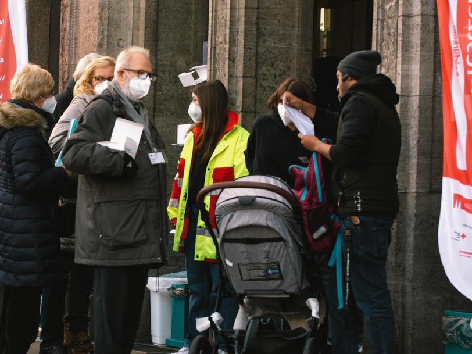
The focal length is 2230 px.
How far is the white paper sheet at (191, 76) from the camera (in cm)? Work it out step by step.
Edge pixels: (180, 81), (207, 69)
Real size ≈ 27.0 cm
Size in pixels = √((207 - 180)² + (81 - 69)²) = 30 px
Distance from the camera = focal length · real size / size in pixels = 2230 · 27.0 / 30 = 2007.0 cm
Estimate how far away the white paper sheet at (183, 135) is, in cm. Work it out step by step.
Edge pixels: (186, 123), (177, 144)
Real size ≈ 17.8 cm
Size in pixels = √((186 - 177)² + (144 - 123)²) = 23 px
Distance from the camera = focal length · real size / size in pixels = 2230 · 17.8 / 23 = 1725.8 cm
